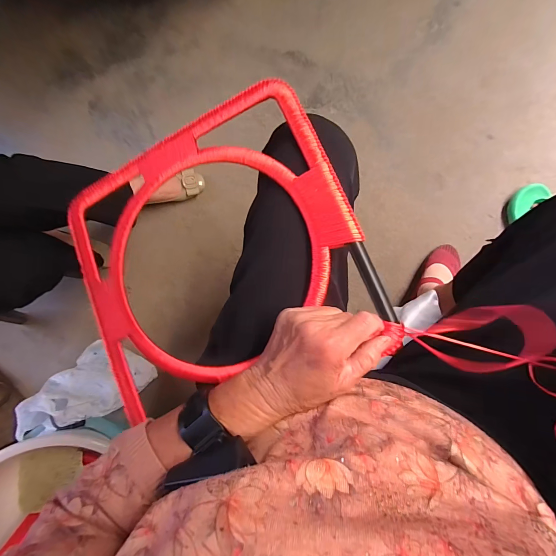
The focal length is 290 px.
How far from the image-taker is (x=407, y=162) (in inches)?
33.44

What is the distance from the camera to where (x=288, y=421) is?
274 millimetres

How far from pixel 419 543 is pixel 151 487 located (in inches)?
8.36

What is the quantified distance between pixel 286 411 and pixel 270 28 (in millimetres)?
1124

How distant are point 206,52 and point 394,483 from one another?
1.179 metres

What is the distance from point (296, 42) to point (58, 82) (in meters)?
0.781

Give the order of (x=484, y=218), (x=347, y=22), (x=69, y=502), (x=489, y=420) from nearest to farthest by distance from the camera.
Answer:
(x=69, y=502), (x=489, y=420), (x=484, y=218), (x=347, y=22)

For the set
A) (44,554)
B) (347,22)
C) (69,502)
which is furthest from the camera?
(347,22)

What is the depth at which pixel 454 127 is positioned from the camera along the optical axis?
850mm

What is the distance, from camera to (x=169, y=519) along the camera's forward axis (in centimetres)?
19.4

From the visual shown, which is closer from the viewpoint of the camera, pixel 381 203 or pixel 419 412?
pixel 419 412

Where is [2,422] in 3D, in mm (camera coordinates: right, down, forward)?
(-758, 396, 810)

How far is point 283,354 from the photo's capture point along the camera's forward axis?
0.265m

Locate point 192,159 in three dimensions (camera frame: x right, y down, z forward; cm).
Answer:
(-10.3, -14.2, 35.3)

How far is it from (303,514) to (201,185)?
0.861 metres

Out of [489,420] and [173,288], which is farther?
[173,288]

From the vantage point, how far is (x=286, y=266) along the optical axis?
32.2 centimetres

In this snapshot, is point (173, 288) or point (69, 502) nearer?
point (69, 502)

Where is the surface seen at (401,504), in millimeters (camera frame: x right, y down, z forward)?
(80, 146, 190)

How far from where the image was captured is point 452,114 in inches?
33.55

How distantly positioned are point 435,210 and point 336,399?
28.76 inches

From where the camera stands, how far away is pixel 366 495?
194 mm

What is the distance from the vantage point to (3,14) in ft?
3.413
